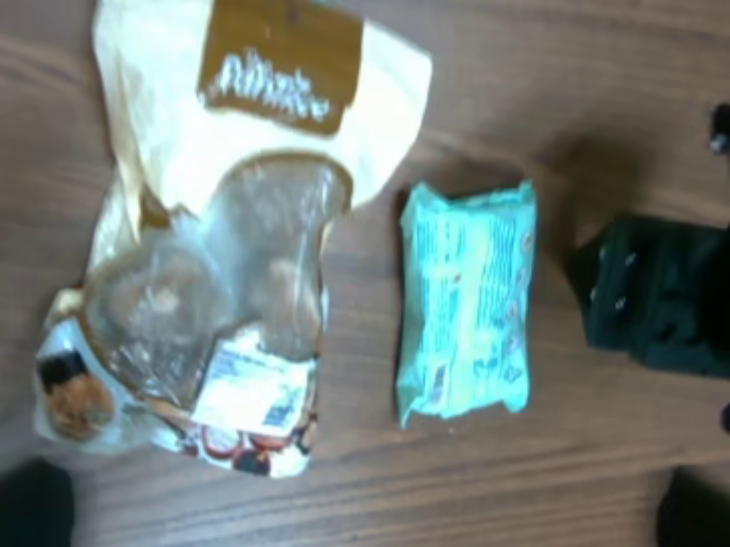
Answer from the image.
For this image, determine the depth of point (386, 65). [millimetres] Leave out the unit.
297
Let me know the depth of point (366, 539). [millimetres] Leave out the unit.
362
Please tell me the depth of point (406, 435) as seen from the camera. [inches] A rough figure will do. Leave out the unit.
14
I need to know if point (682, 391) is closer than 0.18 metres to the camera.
no
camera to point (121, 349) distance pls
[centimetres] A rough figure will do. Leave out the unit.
27
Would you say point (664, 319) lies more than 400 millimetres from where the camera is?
no
